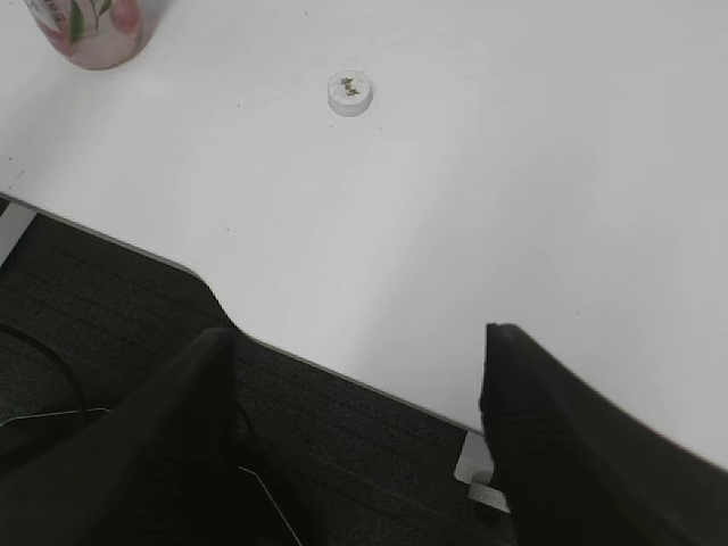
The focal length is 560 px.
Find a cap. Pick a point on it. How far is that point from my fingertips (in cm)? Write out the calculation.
Where the fingertips would meet: at (361, 369), depth ≈ 12.1 cm
Cap: at (349, 92), depth ≈ 37.1 cm
Ahead = object depth - fingertip depth = 37.1 - 12.1 = 25.0 cm
Right of the fingertips ≈ -1.0 cm
Down from the fingertips ≈ -13.1 cm
Total distance = sqrt(ahead^2 + right^2 + down^2) = sqrt(25.0^2 + (-1.0)^2 + (-13.1)^2) = 28.2 cm
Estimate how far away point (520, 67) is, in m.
0.387
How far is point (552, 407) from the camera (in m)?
0.085
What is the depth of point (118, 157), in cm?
36.5
